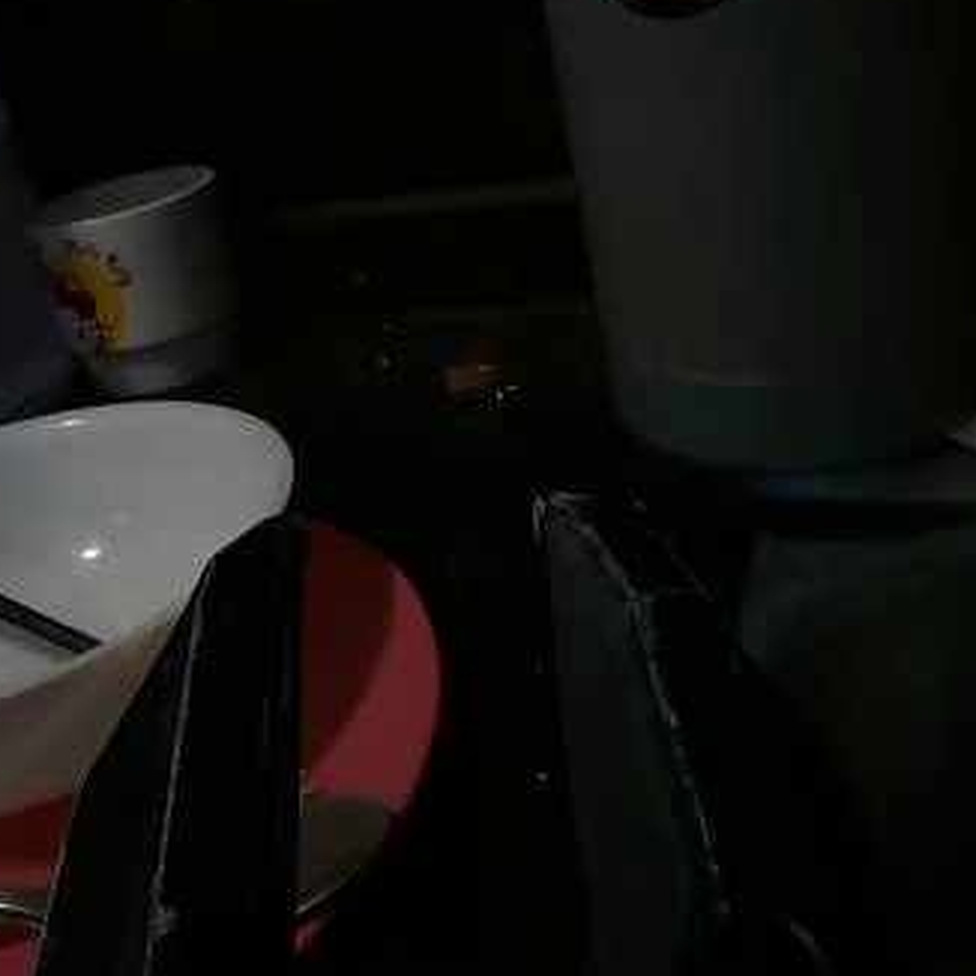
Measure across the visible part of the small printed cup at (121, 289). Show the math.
Physical span: about 7.3 cm
Endpoints: (58, 305), (226, 263)
Span in pixels = sqrt((226 - 58)^2 + (305 - 263)^2) = 173 px
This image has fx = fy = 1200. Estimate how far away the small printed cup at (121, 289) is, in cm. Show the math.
Depth = focal length * physical span / span in pixels = 1200 * 7.3 / 173 = 50.6 cm
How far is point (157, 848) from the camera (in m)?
0.067
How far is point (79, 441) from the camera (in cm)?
36.0
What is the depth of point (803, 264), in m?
0.317
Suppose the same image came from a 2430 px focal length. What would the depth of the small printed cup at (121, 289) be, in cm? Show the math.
Depth = focal length * physical span / span in pixels = 2430 * 7.3 / 173 = 102.5 cm
